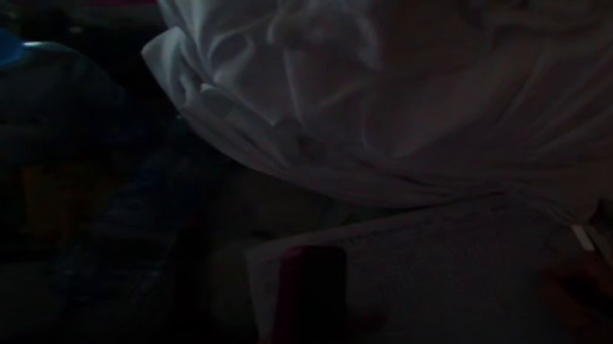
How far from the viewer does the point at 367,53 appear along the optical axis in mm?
163

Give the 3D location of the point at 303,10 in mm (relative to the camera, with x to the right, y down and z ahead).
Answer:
(0, -91, 168)

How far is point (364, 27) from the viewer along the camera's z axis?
0.515 feet

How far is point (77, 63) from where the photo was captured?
12.94 inches

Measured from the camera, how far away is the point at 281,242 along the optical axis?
348mm

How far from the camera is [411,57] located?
182mm

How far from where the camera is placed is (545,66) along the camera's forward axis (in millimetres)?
161

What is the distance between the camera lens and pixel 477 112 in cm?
17.9

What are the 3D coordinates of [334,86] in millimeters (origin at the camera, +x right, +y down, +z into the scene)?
(12, -51, 176)

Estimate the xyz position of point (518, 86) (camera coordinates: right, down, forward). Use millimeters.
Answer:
(104, -59, 169)

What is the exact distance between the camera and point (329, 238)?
1.139ft

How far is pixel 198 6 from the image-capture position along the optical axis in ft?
0.633
